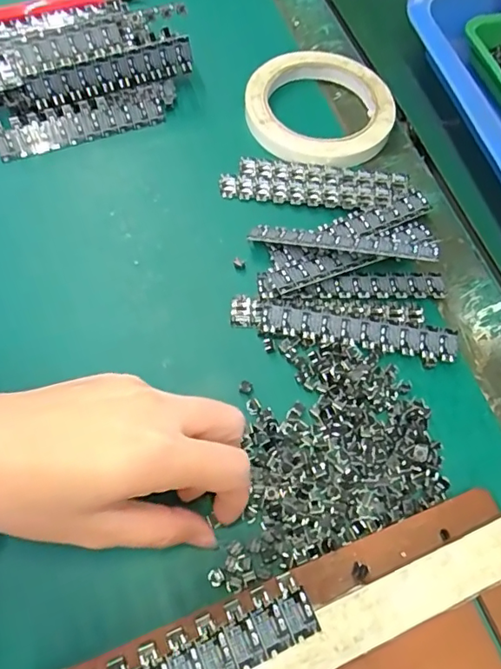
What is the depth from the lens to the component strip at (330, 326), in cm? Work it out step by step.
Edges: (230, 313), (457, 350)
Physical size across the line of sight ≈ 12.8 cm
Apparent size = sqrt((457 - 230)^2 + (350 - 313)^2) = 230 px
Focal length ≈ 530 px
Depth = focal length * physical size / apparent size = 530 * 12.8 / 230 = 29.5 cm
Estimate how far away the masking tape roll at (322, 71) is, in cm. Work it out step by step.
Edges: (244, 108), (396, 108)
Physical size across the line of sight ≈ 10.7 cm
Apparent size = 396 - 244 = 152 px
Depth = focal length * physical size / apparent size = 530 * 10.7 / 152 = 37.3 cm
